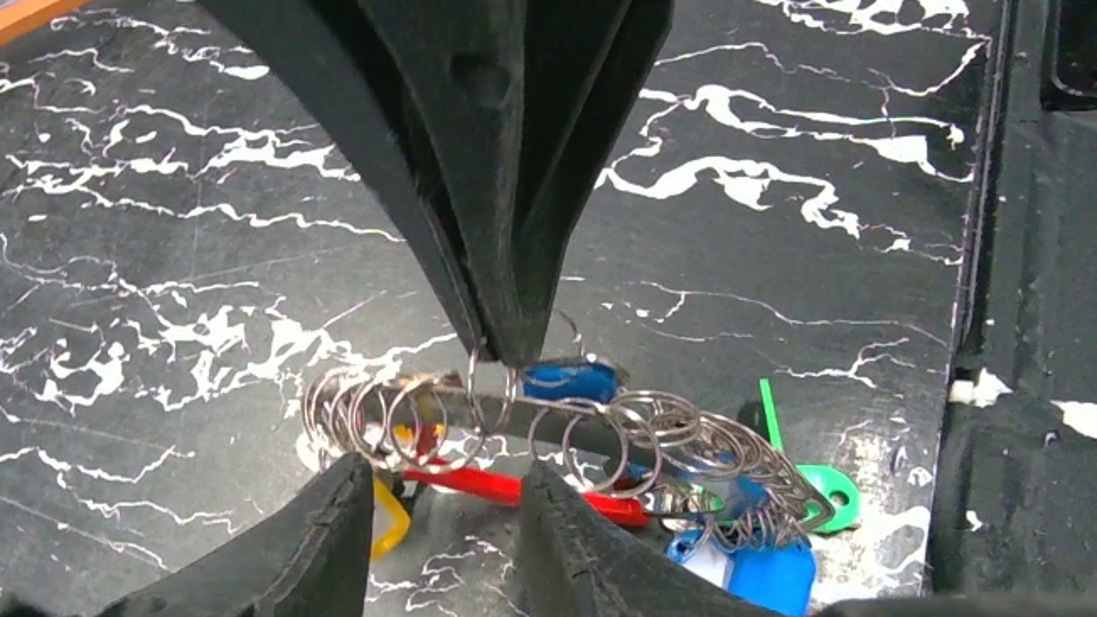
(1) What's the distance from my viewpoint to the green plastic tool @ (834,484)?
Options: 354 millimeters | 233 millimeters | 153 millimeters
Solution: 233 millimeters
